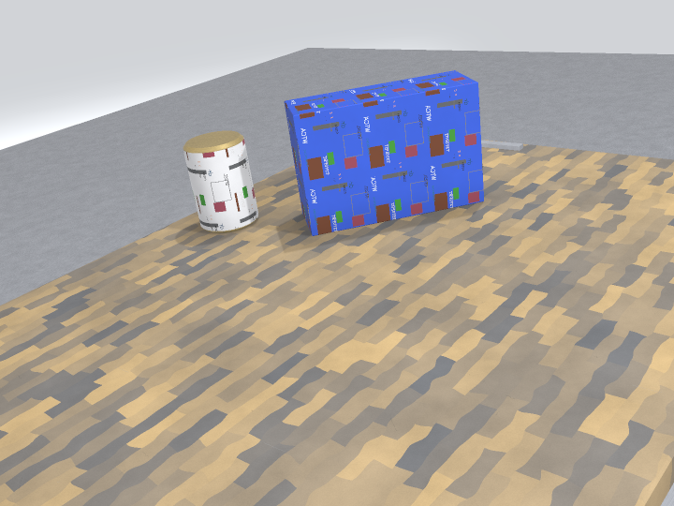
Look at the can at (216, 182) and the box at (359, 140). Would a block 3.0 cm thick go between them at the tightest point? Yes.
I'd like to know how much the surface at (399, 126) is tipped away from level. 90°.
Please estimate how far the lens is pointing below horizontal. 25°.
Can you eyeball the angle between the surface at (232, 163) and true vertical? 0°.
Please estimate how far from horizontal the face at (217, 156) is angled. 90°.
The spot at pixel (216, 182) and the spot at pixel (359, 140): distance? 18.0 cm.
